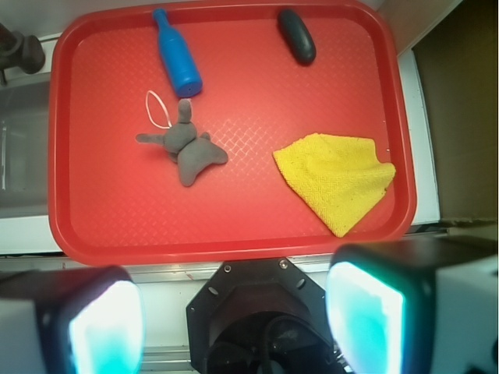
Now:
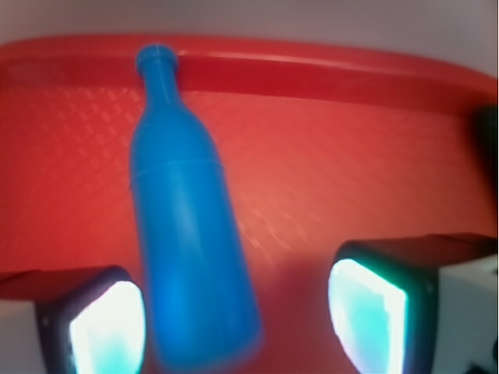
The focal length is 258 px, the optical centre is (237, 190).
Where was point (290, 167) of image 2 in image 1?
[215, 47]
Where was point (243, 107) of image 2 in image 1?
[195, 28]
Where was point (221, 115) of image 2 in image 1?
[188, 32]
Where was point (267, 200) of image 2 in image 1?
[208, 59]
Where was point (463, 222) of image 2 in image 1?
[281, 58]
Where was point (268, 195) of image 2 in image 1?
[208, 57]
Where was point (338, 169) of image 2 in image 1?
[232, 45]
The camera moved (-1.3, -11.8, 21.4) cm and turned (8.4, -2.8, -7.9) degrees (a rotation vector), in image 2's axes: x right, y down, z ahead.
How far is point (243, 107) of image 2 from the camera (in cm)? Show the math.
Same point in image 1: (195, 28)
Lens distortion: too large to triangulate
Estimated depth ≈ 11.9 cm
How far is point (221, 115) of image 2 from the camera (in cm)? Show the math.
Same point in image 1: (188, 32)
Lens distortion: too large to triangulate
Estimated depth ≈ 11.8 cm
